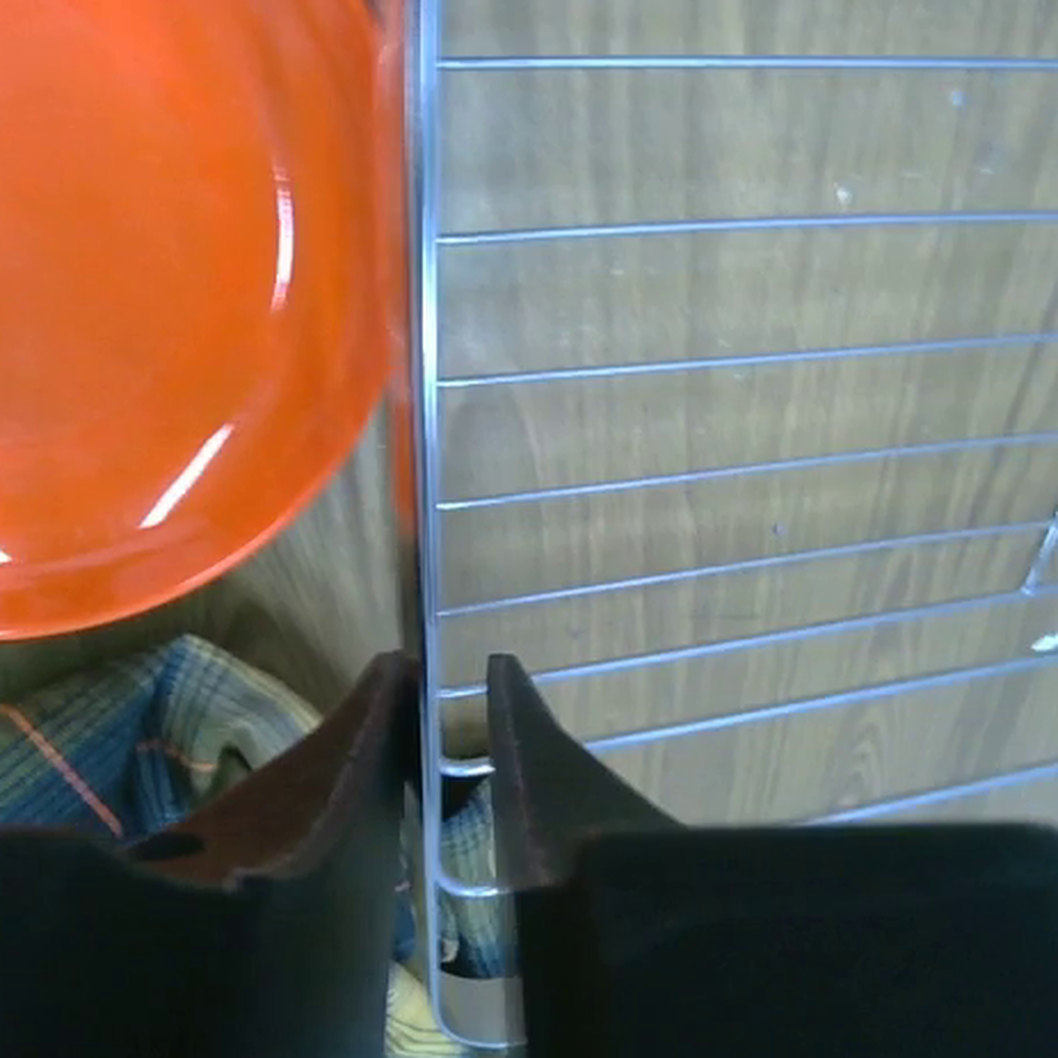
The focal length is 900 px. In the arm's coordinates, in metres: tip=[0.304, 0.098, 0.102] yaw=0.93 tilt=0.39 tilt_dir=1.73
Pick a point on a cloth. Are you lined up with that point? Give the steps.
Cloth: at (119, 748)
Spot straight below the gripper: (356, 436)
Gap right in the picture ≈ -0.062 m
Gap up in the picture ≈ -0.039 m
Picture right, in the arm's axes = (cos(yaw), sin(yaw)) = (cos(0.93), sin(0.93)) = (0.598, 0.802)
Picture up, in the arm's axes = (-sin(yaw), cos(yaw)) = (-0.802, 0.598)
Move = gap right * picture right + gap up * picture up = -0.062 * (0.598, 0.802) + (-0.039) * (-0.802, 0.598) = (-0.006, -0.073) m
Goal = tip + move = (0.304, 0.098) + (-0.006, -0.073) = (0.298, 0.025) m
Distance to move = sqrt((-0.006)^2 + (-0.073)^2) = 0.073 m
Lined up (within 0.02 m)? 0.073 >= 0.02, so no
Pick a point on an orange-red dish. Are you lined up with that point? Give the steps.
Orange-red dish: at (69, 341)
Spot straight below the gripper: (356, 436)
Gap right in the picture ≈ -0.054 m
Gap up in the picture ≈ 0.041 m
Picture right, in the arm's axes = (cos(yaw), sin(yaw)) = (cos(0.93), sin(0.93)) = (0.598, 0.802)
Picture up, in the arm's axes = (-sin(yaw), cos(yaw)) = (-0.802, 0.598)
Move = gap right * picture right + gap up * picture up = -0.054 * (0.598, 0.802) + 0.041 * (-0.802, 0.598) = (-0.065, -0.019) m
Goal = tip + move = (0.304, 0.098) + (-0.065, -0.019) = (0.239, 0.079) m
Distance to move = sqrt((-0.065)^2 + (-0.019)^2) = 0.068 m
Lined up (within 0.02 m)? 0.068 >= 0.02, so no
